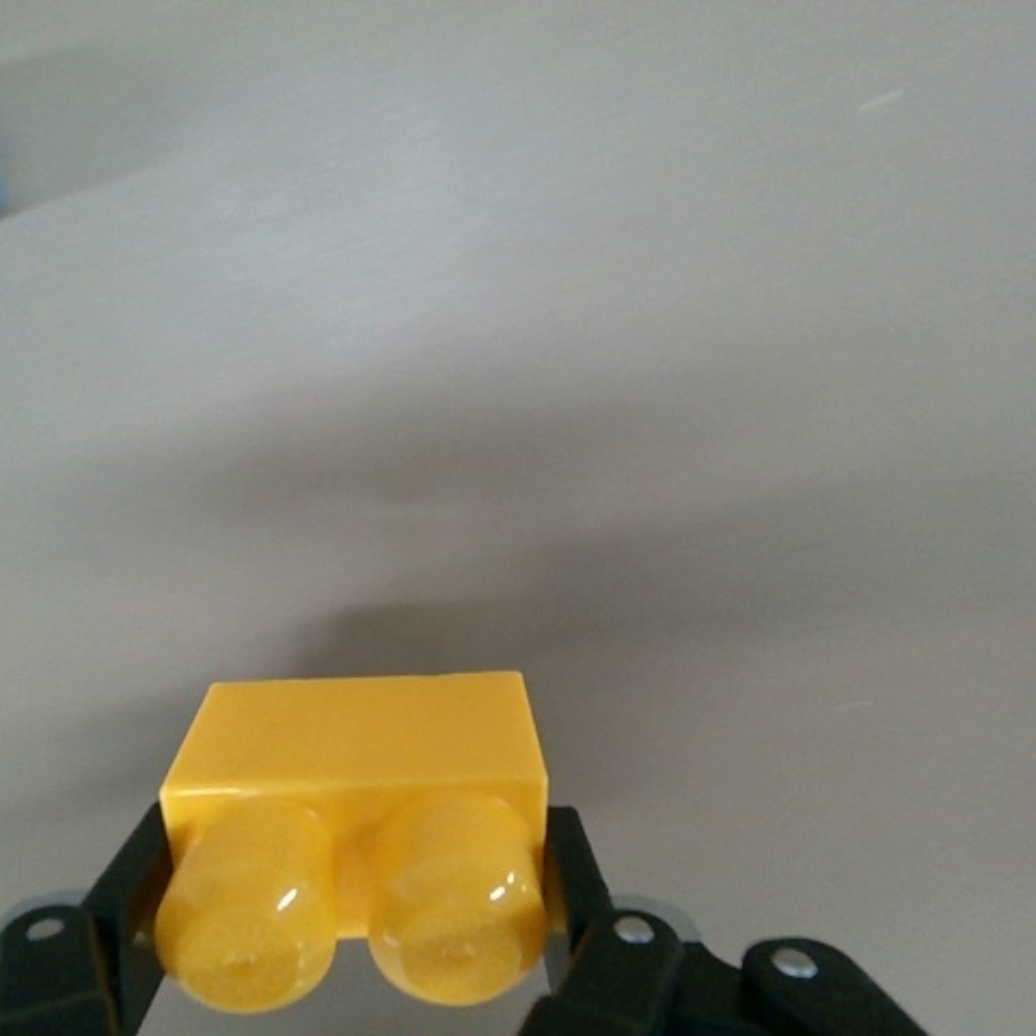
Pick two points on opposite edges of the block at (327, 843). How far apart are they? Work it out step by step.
True size ≈ 6.0 cm
Endpoints: (173, 848), (541, 837)
Size in pixels = sqrt((541 - 173)^2 + (848 - 837)^2) = 368 px
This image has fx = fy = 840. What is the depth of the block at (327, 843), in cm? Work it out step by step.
Distance = focal length * true size / size in pixels = 840 * 6.0 / 368 = 13.7 cm
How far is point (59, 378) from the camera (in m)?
0.222
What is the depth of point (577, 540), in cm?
23.6
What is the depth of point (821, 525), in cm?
23.7
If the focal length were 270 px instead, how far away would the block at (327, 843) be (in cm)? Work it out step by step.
Distance = focal length * true size / size in pixels = 270 * 6.0 / 368 = 4.4 cm
